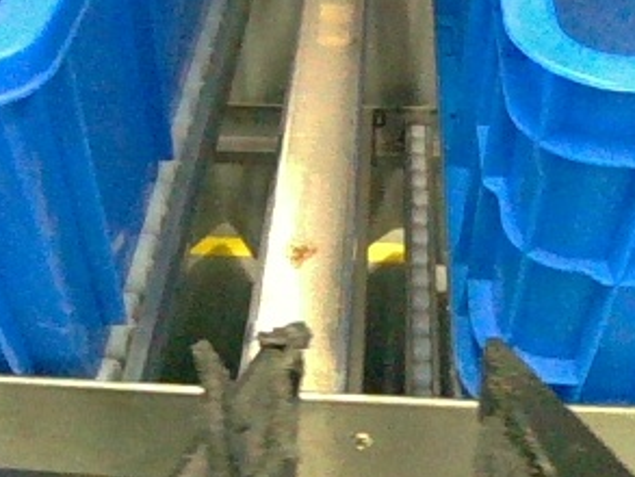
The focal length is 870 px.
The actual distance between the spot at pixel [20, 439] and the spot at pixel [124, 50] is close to 16.0 centimetres.
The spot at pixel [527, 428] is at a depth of 8.2 centimetres.
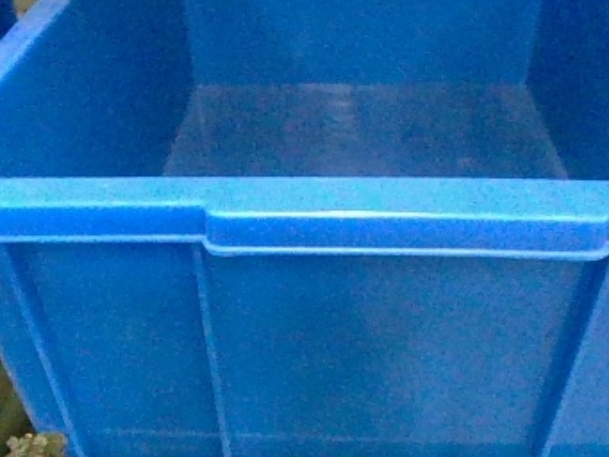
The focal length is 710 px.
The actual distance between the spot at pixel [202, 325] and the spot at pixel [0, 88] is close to 13.7 centimetres.
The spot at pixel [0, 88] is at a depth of 30.1 centimetres.
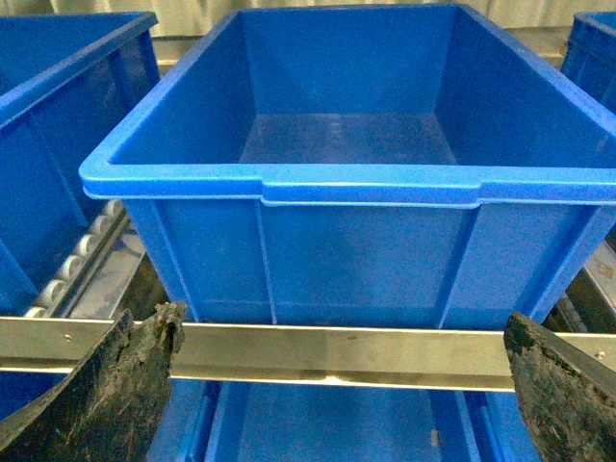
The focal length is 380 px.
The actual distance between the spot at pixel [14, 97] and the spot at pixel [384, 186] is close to 34.4 centimetres.
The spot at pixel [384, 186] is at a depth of 20.3 centimetres.
